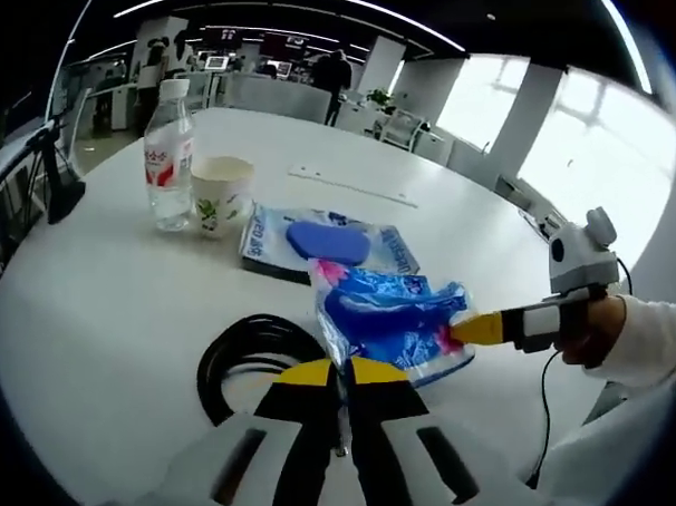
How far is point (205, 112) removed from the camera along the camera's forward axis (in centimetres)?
69.5

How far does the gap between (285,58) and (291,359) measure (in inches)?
135.41

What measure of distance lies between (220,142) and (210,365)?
0.521 metres

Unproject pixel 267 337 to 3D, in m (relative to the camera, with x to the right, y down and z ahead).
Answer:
(-0.058, 0.068, 0.177)

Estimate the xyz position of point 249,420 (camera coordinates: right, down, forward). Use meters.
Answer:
(-0.029, 0.054, 0.057)

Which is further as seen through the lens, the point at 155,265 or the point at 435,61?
the point at 435,61

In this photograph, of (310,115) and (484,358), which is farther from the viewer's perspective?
(310,115)

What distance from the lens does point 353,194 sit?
443 millimetres

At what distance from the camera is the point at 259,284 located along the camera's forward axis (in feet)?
0.742

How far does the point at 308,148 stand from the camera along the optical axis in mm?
580

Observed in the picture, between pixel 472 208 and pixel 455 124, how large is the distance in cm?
348.8

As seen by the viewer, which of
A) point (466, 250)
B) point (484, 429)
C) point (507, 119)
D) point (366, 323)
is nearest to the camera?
point (366, 323)

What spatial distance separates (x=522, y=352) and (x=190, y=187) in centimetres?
50.7

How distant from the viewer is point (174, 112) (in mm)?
155

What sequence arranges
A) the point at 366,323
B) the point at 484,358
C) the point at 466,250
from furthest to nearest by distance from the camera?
the point at 466,250 → the point at 484,358 → the point at 366,323

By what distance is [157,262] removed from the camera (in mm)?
199

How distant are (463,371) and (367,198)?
1.130ft

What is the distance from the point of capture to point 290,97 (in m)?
0.889

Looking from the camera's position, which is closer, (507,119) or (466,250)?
(466,250)

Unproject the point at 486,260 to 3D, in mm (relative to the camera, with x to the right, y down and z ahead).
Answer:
(316, 15, 430)

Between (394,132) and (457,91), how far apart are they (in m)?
1.781

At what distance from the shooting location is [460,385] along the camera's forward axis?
197mm

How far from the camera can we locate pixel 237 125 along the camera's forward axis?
613 mm
